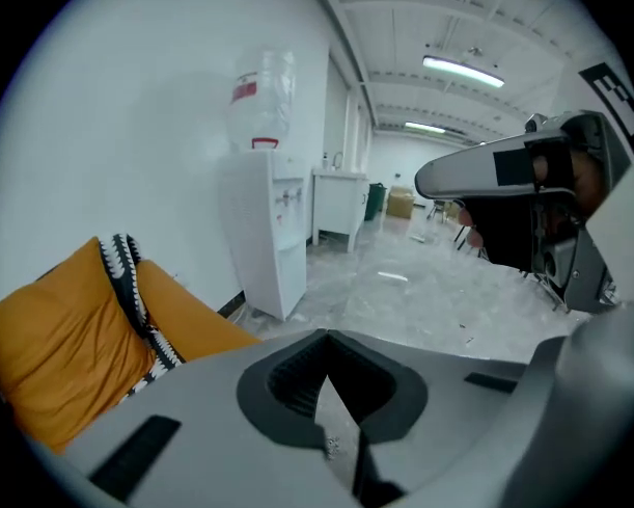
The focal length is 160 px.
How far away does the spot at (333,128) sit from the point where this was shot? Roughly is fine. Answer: 1.96 m
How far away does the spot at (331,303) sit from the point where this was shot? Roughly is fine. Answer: 1.00 m
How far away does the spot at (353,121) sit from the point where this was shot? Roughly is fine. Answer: 2.58 m
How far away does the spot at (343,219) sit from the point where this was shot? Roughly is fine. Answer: 1.54 m
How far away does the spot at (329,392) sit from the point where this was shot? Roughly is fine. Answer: 0.53 m
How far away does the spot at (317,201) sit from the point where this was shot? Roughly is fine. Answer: 1.54 m
